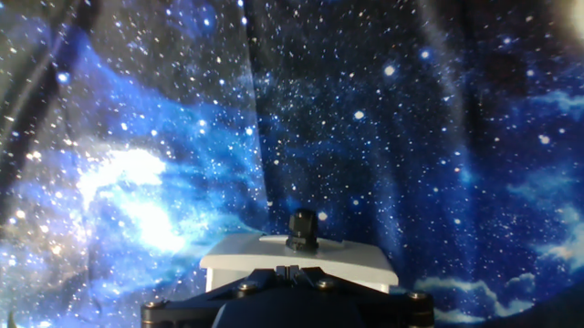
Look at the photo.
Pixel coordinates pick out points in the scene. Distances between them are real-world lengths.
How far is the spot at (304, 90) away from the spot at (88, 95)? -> around 228 mm
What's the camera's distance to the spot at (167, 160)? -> around 436 mm
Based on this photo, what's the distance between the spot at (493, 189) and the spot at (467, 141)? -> around 56 mm
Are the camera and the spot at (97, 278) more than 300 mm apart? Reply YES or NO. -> YES
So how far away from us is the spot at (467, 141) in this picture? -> around 414 mm
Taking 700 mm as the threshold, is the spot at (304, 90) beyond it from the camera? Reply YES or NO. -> NO
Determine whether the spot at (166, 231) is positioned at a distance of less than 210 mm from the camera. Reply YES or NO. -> NO
